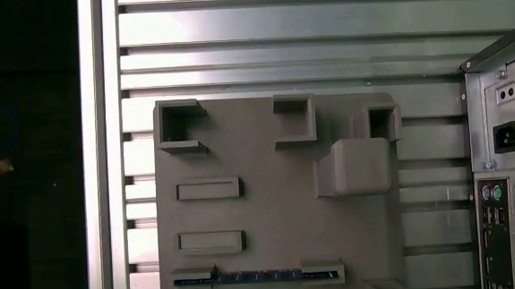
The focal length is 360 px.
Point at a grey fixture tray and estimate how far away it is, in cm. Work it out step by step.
Location: (278, 189)
Edge pixels: (158, 218), (398, 209)
Span in pixels = sqrt((398 - 158)^2 + (218 - 209)^2) = 240 px
Actual span ≈ 21.5 cm
Distance = focal length * actual span / span in pixels = 360 * 21.5 / 240 = 32.2 cm
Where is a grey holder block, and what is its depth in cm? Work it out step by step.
Location: (354, 168)
Edge pixels: (350, 140), (353, 194)
Span in pixels = sqrt((353 - 350)^2 + (194 - 140)^2) = 54 px
Actual span ≈ 2.8 cm
Distance = focal length * actual span / span in pixels = 360 * 2.8 / 54 = 18.7 cm
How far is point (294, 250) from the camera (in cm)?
31.5
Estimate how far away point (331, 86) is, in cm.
32.8
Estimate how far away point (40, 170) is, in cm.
112.1
